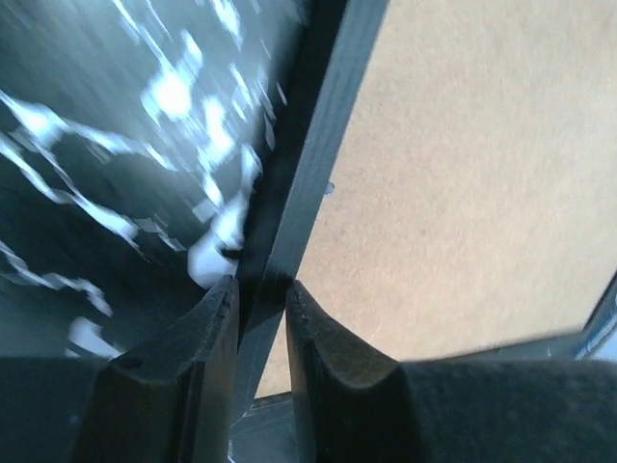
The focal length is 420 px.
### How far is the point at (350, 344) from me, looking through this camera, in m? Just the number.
0.087

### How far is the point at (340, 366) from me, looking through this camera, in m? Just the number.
0.073

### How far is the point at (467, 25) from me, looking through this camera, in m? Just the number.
0.164

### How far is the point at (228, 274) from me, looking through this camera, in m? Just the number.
0.147

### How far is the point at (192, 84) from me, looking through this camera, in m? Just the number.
0.111

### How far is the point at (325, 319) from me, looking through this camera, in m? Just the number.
0.103

